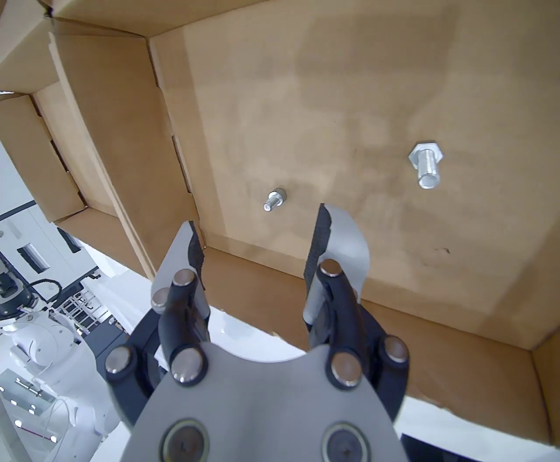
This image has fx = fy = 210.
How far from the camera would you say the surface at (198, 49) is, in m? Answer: 0.135 m.
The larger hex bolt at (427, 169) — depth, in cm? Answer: 8.4 cm.
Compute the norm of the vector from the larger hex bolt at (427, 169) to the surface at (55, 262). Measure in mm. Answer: 1159 mm.
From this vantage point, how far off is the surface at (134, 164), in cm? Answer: 16.2 cm.
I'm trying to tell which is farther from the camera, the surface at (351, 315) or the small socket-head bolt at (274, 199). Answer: The small socket-head bolt at (274, 199).
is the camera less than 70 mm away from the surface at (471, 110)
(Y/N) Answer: N.
